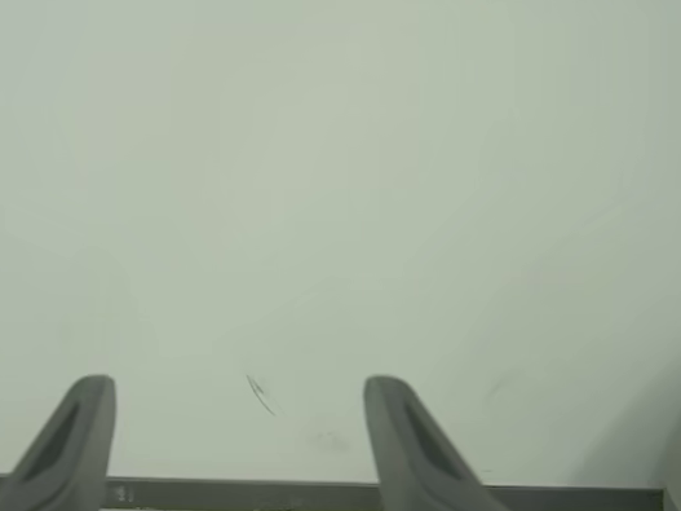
[request] the camera and the spot at (211, 208) less than 0.2 m apart?
[reply] no
[request] Work out how far the spot at (639, 330) is from the camera's viewpoint. (Unit: m) Round it. Just the number.
[reply] 0.67
[request] From the camera, how far is the spot at (198, 322), in m? Round it. Just the number.
[reply] 0.60
